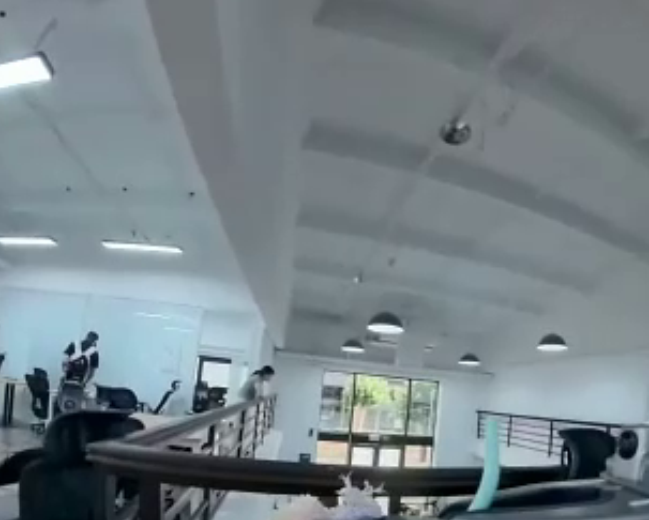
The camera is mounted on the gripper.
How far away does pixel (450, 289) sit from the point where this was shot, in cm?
Somewhere near 587.4 cm.
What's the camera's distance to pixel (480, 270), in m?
Maybe 5.109 m.
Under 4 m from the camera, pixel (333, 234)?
no
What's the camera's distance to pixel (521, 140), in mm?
Depth: 3029 mm.
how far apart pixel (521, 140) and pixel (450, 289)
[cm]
About 341.5 cm, straight-line.
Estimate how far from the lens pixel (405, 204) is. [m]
Looks like 4.256 m.
